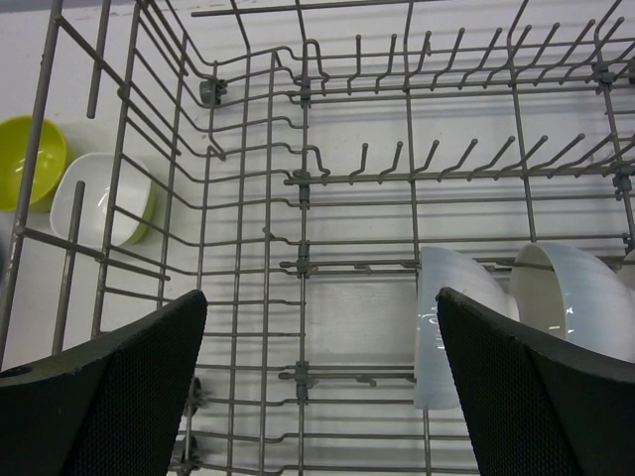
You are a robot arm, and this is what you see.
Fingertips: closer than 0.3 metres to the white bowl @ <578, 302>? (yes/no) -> yes
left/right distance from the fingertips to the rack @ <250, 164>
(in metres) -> My estimate is 0.081 metres left.
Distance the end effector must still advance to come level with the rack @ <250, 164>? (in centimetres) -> 25.8 centimetres.
